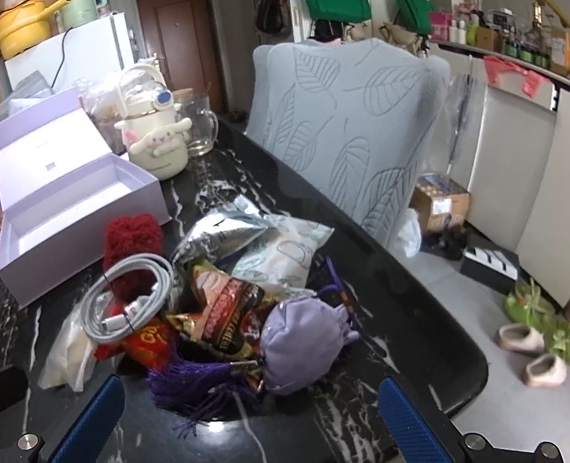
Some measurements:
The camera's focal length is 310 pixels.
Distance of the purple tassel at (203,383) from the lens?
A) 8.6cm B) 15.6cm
B) 15.6cm
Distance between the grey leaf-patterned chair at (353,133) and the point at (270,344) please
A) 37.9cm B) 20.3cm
A) 37.9cm
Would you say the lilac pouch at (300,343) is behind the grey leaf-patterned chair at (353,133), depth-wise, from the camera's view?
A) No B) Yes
A) No
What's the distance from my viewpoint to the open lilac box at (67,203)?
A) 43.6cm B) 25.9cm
A) 43.6cm
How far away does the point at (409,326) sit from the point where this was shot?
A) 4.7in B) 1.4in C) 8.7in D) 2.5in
C) 8.7in
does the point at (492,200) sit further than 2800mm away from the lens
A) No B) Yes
A) No
